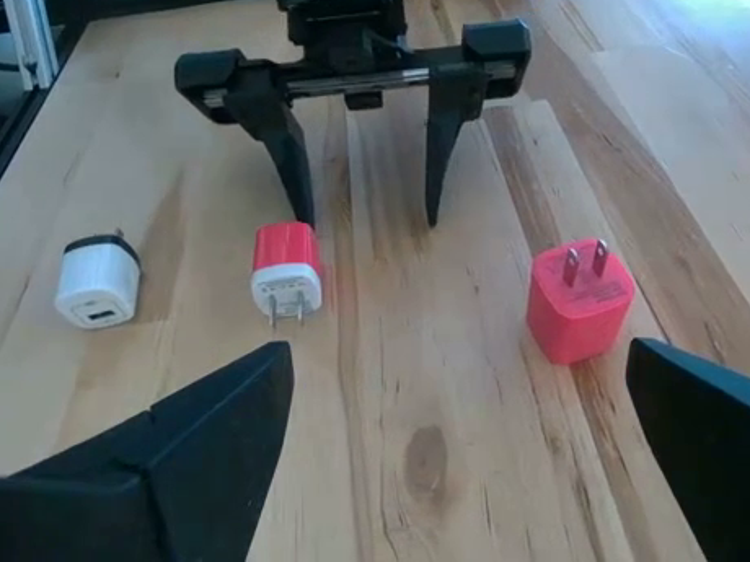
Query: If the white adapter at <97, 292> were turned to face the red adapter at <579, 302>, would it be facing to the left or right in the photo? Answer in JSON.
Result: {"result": "right"}
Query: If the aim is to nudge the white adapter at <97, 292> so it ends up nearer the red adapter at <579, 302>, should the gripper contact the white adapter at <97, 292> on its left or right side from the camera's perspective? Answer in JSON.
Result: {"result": "left"}
